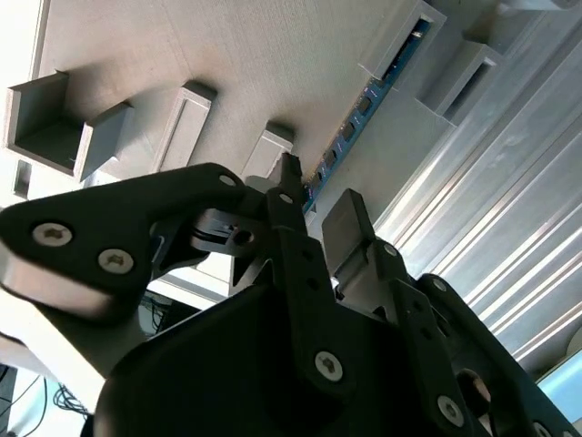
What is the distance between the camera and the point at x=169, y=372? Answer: Approximately 2 in
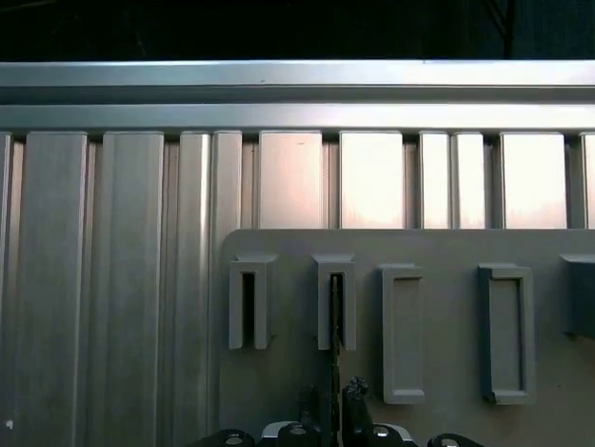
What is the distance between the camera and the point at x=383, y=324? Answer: Approximately 6 in
